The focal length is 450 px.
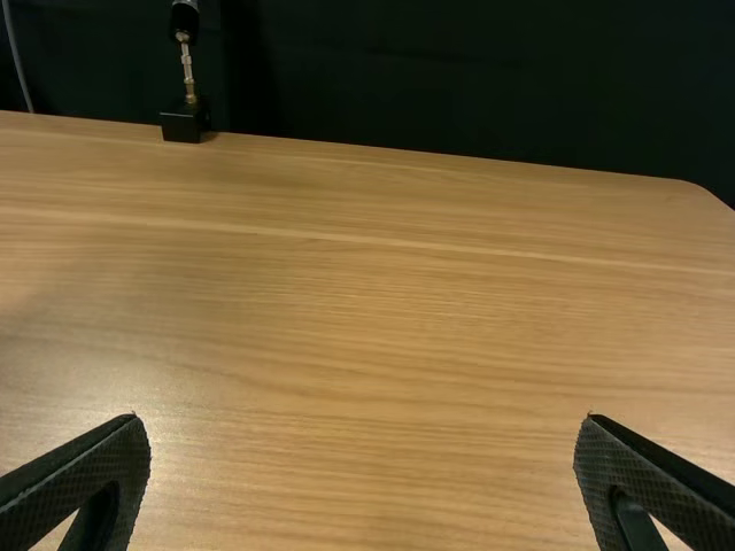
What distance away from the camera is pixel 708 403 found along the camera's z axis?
0.975 ft

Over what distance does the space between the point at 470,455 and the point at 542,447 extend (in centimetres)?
4.5

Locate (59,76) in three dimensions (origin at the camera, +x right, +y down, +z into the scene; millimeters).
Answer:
(-476, -319, 698)

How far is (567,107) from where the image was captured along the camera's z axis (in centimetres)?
66.9

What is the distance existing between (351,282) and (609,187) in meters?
0.408

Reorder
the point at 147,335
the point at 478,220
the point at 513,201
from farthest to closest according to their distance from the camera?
the point at 513,201
the point at 478,220
the point at 147,335

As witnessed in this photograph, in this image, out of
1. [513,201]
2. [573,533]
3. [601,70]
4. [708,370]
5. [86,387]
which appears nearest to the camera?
[573,533]

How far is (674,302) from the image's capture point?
38.6 centimetres

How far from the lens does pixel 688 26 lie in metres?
0.598

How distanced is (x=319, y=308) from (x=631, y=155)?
62.9cm

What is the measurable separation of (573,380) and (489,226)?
7.87 inches

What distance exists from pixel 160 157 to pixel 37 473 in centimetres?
51.4

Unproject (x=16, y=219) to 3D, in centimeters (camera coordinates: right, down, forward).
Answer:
(-30.5, -5.1, 39.1)

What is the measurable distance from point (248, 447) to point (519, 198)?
415mm

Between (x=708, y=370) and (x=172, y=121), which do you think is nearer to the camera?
(x=708, y=370)

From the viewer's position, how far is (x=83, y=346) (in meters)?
0.286

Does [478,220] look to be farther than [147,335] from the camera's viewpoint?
Yes

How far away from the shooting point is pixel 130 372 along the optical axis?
0.897 feet

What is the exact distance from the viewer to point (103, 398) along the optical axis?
257mm

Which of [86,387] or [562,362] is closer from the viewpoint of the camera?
[86,387]

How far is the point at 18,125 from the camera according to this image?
0.550m

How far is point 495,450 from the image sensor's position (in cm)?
25.4

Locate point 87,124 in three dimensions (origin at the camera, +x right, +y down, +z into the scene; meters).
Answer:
(-0.354, -0.199, 0.574)
